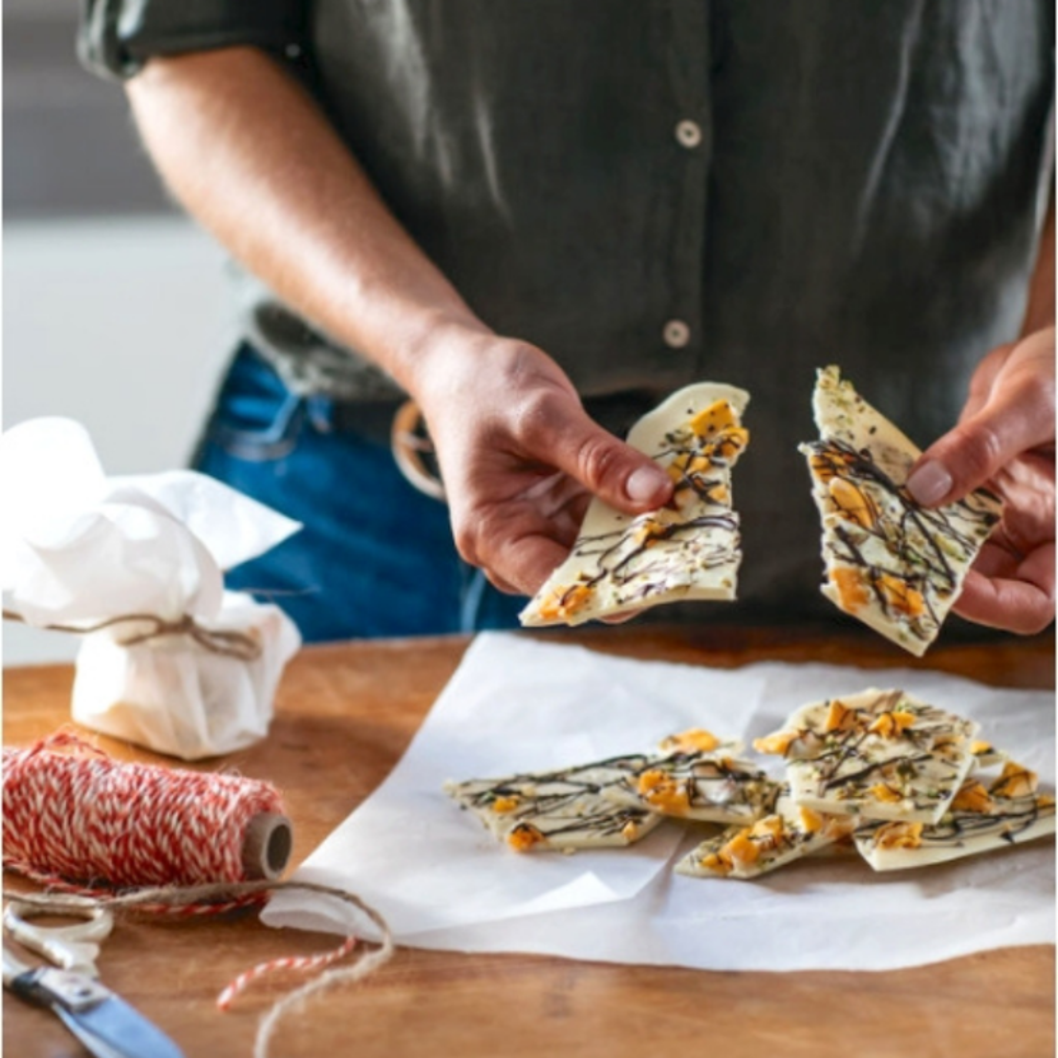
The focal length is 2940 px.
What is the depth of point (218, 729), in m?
1.268
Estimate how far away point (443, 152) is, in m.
1.375
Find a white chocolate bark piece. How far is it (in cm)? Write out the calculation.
Pixel: (886, 521)
Opposite edges: (821, 370), (935, 636)
Apparent size = sqrt((935 - 821)**2 + (636 - 370)**2) = 289 px
Physical size ~ 11.5 cm
Distance = focal length * physical size / apparent size = 2940 * 11.5 / 289 = 117.0 cm
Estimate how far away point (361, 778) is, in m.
1.251
